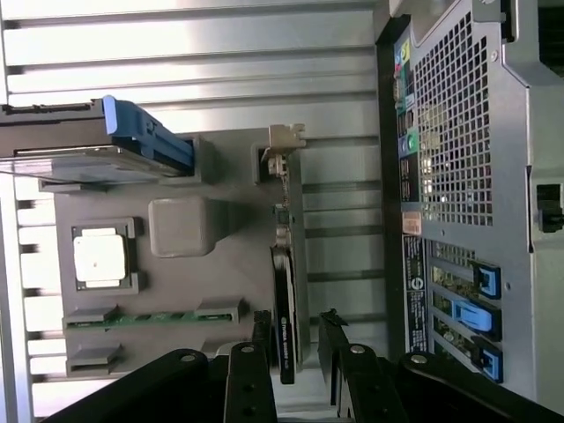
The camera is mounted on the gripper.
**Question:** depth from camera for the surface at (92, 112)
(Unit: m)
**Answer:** 0.153 m.

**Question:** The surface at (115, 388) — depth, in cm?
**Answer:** 8.2 cm.

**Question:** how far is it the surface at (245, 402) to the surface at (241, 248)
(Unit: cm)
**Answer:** 23.2 cm.

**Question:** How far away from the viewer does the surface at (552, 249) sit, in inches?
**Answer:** 5.5 in.

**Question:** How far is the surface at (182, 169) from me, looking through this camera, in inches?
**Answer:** 9.7 in.

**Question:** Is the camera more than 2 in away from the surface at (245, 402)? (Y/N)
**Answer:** Y.

